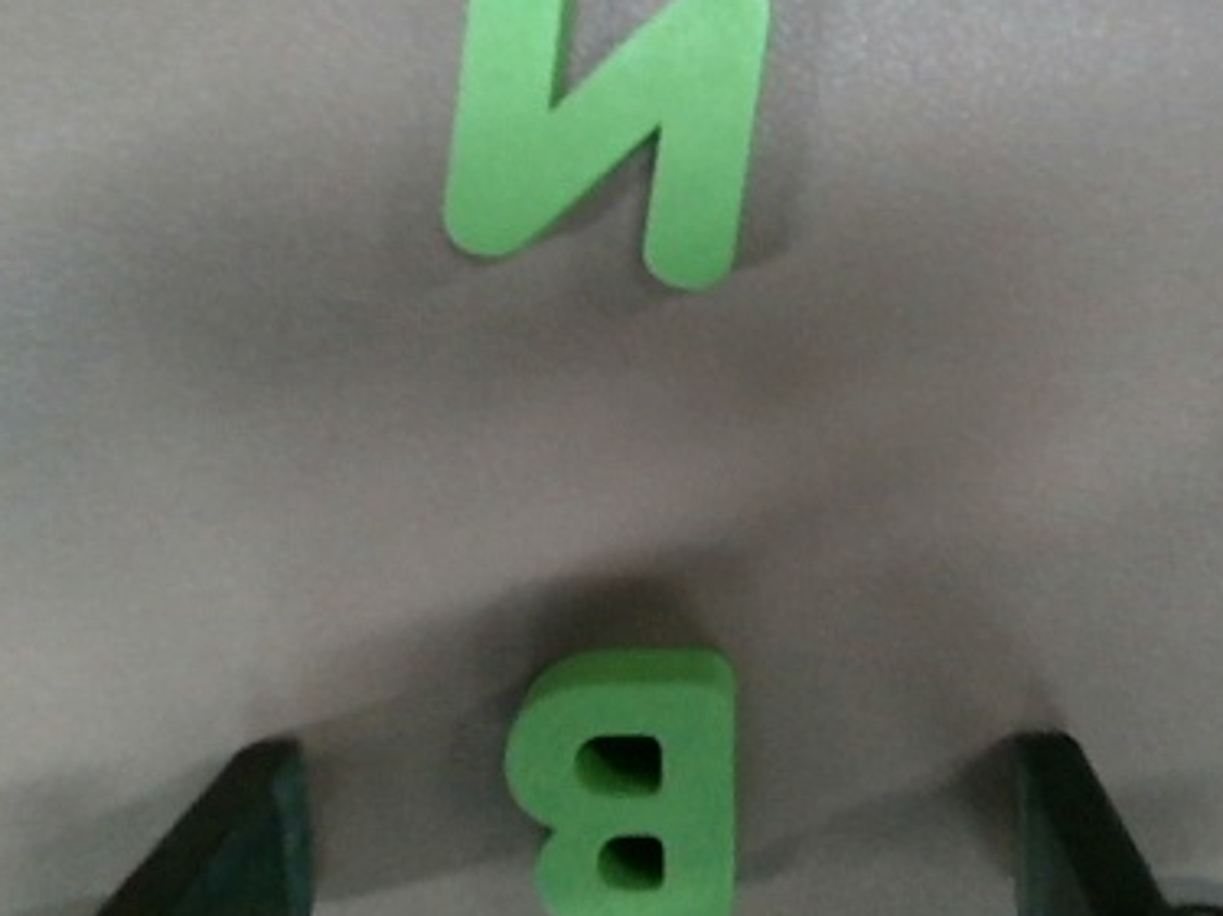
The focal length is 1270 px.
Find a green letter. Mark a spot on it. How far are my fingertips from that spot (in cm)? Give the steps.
Where the fingertips would meet: pixel (663, 767), depth ≈ 16.4 cm
Green letter: pixel (679, 89), depth ≈ 12.4 cm
Ahead = object depth − fingertip depth = 12.4 − 16.4 = -4.0 cm
Right of the fingertips ≈ 0.4 cm
Down from the fingertips ≈ -8.1 cm
Straight-line distance = √(ahead² + right² + down²) = √((-4.0)² + 0.4² + (-8.1)²) = 9.0 cm
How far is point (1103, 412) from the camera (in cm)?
13.8
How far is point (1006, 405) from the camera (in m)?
0.14
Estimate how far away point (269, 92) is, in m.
0.13
